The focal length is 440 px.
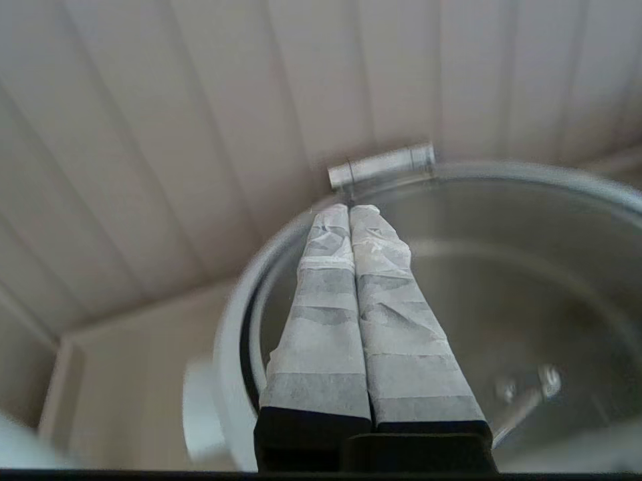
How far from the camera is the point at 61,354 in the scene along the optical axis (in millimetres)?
482

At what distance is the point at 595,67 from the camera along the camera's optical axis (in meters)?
0.464

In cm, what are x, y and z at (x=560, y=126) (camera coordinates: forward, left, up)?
(50.5, -27.4, 13.0)

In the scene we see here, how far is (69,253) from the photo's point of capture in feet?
1.496

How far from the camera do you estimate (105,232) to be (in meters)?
0.450

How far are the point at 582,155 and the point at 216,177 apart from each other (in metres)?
0.440

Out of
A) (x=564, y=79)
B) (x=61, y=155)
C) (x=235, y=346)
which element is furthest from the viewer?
(x=564, y=79)

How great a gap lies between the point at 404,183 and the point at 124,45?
273mm

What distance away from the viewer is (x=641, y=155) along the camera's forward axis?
54.6cm

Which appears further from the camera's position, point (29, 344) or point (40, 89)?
point (29, 344)

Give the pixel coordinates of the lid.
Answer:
(552,321)

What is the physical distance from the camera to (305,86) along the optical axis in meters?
0.402

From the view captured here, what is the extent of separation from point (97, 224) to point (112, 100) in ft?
0.447

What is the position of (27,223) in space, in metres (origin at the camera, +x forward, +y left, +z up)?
(0.422, 0.289, 0.017)

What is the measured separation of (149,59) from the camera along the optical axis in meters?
0.355

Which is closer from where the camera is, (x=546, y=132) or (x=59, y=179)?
(x=59, y=179)

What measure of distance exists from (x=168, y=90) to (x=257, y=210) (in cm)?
15.5

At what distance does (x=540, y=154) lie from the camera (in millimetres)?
527
